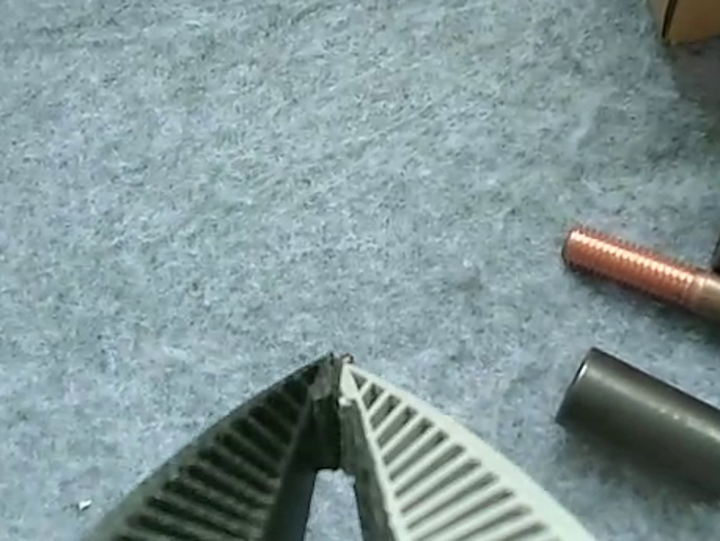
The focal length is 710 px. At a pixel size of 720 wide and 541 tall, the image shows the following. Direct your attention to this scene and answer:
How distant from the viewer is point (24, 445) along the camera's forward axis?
0.187 m

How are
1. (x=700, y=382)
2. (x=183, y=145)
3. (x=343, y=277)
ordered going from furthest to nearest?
(x=183, y=145) → (x=343, y=277) → (x=700, y=382)

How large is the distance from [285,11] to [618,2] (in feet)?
0.290

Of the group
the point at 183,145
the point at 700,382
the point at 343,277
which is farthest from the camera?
the point at 183,145

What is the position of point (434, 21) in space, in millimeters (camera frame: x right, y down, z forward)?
(20, -66, 186)

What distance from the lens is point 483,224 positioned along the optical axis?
170 mm

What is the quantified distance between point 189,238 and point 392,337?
61 mm

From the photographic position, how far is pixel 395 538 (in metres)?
0.088

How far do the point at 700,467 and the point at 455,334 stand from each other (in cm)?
5.8

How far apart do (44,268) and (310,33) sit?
97 millimetres

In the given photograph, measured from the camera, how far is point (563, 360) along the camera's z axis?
0.520ft

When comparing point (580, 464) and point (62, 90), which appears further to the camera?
point (62, 90)

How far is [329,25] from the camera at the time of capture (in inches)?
7.61

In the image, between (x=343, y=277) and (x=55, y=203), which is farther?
(x=55, y=203)

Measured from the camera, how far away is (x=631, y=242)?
16.0 cm

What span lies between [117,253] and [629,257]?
0.130m

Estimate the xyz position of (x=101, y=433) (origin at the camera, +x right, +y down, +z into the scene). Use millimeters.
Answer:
(-65, 41, 182)

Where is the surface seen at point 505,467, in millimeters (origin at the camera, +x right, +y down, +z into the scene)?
(20, 27, 98)

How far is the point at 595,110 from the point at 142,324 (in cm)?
12.6

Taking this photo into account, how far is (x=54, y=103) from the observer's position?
21.0cm

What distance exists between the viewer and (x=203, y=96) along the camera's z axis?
19.8 centimetres

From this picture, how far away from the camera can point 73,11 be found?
0.712 ft
